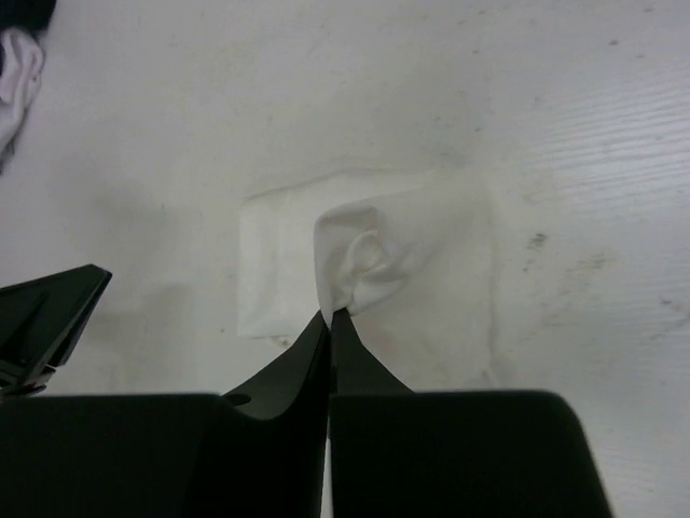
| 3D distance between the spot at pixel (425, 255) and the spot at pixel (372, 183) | 6.9 cm |
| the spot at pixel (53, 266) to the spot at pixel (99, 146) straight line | 17.1 cm |
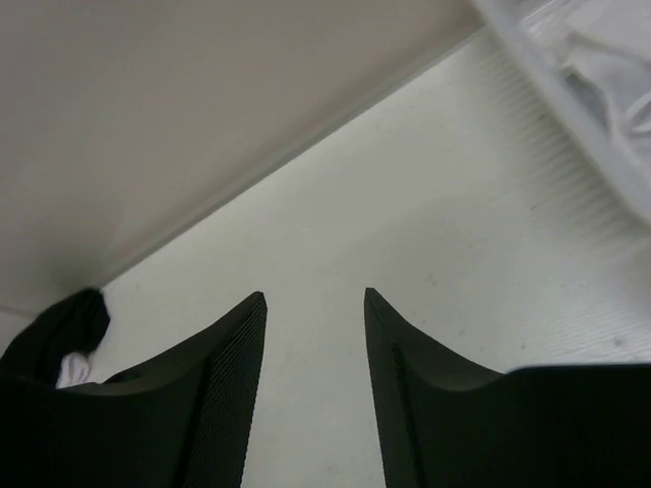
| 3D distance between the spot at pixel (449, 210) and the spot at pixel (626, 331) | 16.9 cm |
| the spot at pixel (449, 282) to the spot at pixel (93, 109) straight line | 43.2 cm |
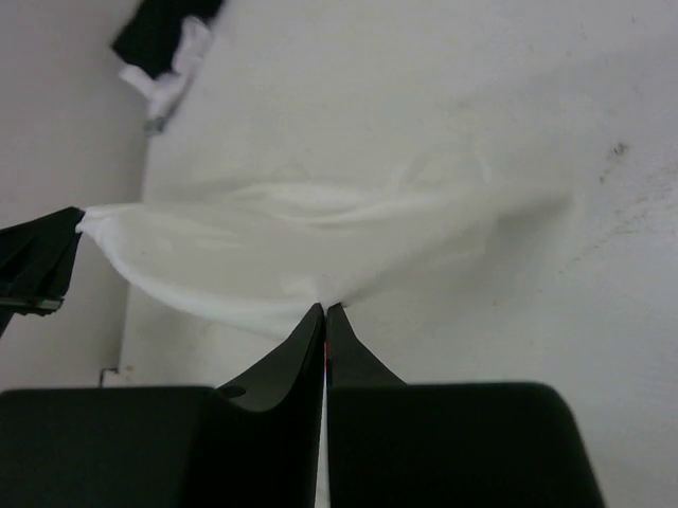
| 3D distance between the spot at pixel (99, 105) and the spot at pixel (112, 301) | 35.6 cm |
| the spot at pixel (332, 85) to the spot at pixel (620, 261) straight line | 30.8 cm |
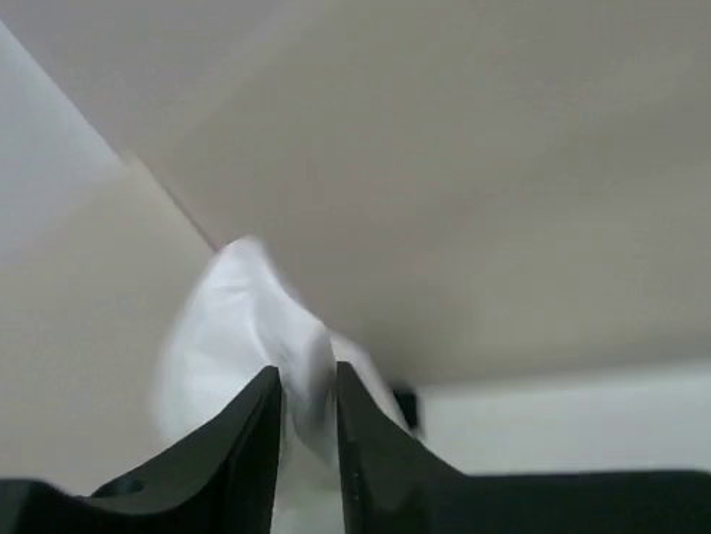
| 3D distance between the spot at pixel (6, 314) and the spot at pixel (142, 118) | 32.9 cm |
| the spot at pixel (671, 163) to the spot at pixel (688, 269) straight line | 12.6 cm |
